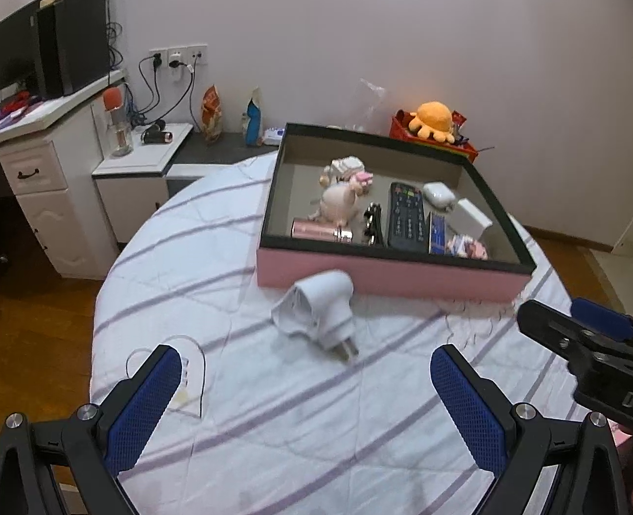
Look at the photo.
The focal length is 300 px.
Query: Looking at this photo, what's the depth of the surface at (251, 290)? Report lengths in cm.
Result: 26.1 centimeters
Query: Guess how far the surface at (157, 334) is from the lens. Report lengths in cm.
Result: 21.2 centimeters
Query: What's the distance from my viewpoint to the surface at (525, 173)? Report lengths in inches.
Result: 53.7 inches
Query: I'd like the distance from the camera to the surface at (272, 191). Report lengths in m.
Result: 0.285 meters
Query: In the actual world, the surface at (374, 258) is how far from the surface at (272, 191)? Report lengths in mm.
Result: 118 millimeters
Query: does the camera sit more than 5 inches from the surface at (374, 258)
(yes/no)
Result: Yes
